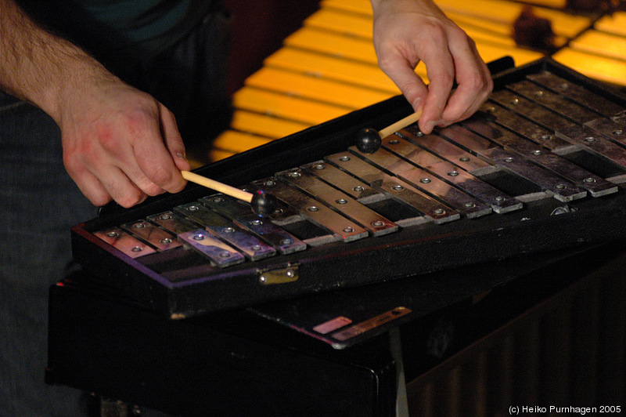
Compute the depth of the metal tone bar at (542, 157) in camera coordinates. Measure in centimeters. No need to be exact. Just the number.
Answer: 116
Compute the depth of the wooden mallet shaft at (253, 199) in camera coordinates. Measure in centimeters. No need to be exact. Just the number.
Answer: 103
